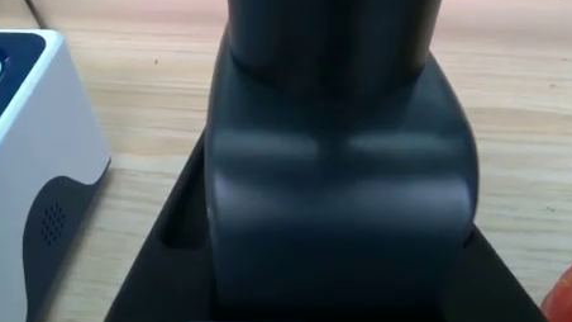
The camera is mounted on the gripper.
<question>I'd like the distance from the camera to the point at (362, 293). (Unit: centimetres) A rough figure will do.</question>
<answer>6</answer>
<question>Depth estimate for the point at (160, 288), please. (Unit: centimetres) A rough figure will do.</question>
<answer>7</answer>
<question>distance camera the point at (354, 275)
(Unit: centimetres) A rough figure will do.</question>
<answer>6</answer>
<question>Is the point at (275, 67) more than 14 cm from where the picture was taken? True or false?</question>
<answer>False.</answer>
